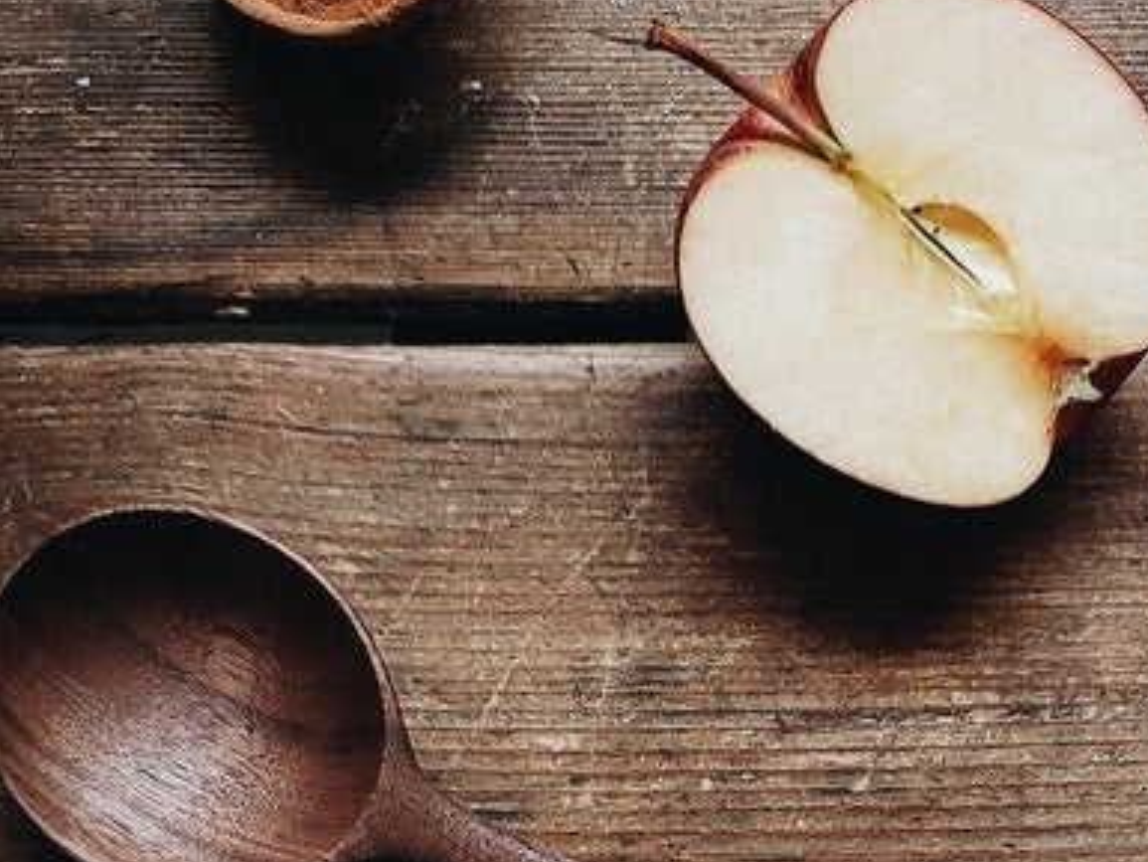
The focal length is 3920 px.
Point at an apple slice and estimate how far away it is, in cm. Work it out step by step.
Pixel: (937, 237)
Opposite edges: (791, 439), (1083, 43)
Size in pixels = sqrt((1083 - 791)^2 + (439 - 43)^2) = 492 px
Actual size ≈ 6.6 cm
Depth = focal length * actual size / size in pixels = 3920 * 6.6 / 492 = 52.6 cm
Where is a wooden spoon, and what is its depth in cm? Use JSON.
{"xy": [317, 771], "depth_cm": 53.3}
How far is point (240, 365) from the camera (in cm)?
53.8
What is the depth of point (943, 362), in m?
0.523
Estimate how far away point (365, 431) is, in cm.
53.8
